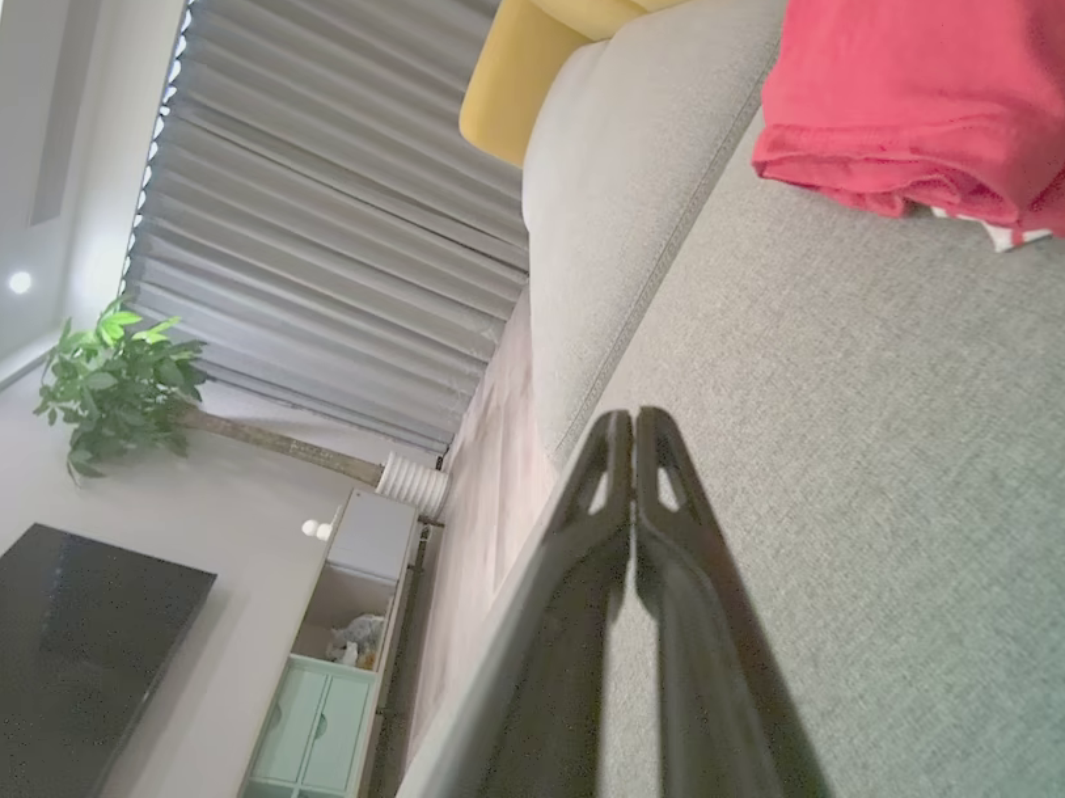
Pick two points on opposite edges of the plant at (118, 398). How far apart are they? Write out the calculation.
Real size ≈ 71.2 cm
Endpoints: (104, 463), (138, 315)
Size in pixels = √((138 - 104)² + (463 - 315)²) = 152 px
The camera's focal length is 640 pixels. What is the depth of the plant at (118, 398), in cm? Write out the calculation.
Depth = focal length · real size / size in pixels = 640 · 71.2 / 152 = 299.8 cm
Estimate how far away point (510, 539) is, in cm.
199.1
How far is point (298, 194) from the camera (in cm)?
341.8
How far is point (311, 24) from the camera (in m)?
3.088
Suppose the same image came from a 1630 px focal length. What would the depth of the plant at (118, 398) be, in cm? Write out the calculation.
Depth = focal length · real size / size in pixels = 1630 · 71.2 / 152 = 763.5 cm
